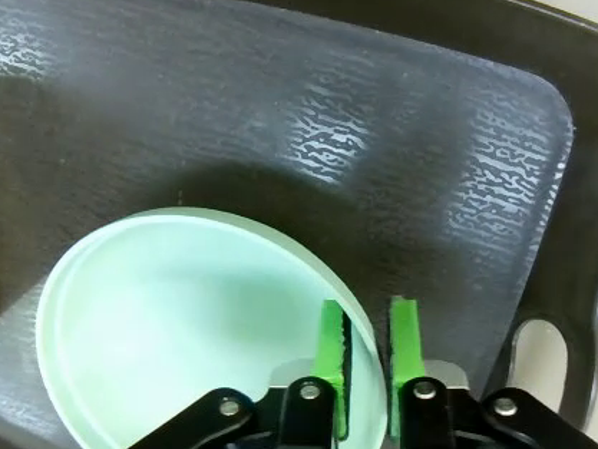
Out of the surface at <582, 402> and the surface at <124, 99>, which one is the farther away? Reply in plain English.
The surface at <124, 99> is the more distant one.

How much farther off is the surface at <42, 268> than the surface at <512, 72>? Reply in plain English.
About 0.056 m.

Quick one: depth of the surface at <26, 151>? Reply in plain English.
The camera is 0.199 m from the surface at <26, 151>.

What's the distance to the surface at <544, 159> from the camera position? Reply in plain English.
I'd say 0.166 m.

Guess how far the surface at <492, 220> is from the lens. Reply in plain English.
Somewhere near 0.175 m.

